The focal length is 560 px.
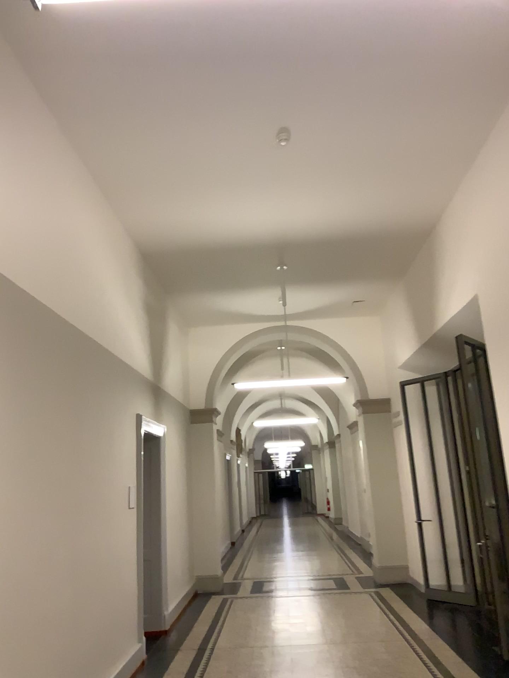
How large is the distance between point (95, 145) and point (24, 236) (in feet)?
4.73

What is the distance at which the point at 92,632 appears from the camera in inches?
173

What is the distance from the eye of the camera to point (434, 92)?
14.1 feet

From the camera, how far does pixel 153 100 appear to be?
4.19m

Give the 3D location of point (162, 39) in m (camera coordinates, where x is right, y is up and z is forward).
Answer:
(-0.59, 1.88, 3.63)

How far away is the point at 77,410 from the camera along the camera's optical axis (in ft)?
14.3

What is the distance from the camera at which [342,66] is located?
395 centimetres

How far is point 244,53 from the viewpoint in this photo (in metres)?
3.78

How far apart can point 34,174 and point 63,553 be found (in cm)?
261

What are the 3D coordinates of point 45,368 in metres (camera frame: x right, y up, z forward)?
(-1.41, -0.25, 3.82)

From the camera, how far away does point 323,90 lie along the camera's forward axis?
4.20 metres

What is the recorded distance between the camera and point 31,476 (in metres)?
3.47

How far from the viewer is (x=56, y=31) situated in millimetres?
3535

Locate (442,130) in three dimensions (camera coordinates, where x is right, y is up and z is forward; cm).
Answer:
(160, 171, 477)

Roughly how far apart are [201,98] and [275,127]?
2.33ft
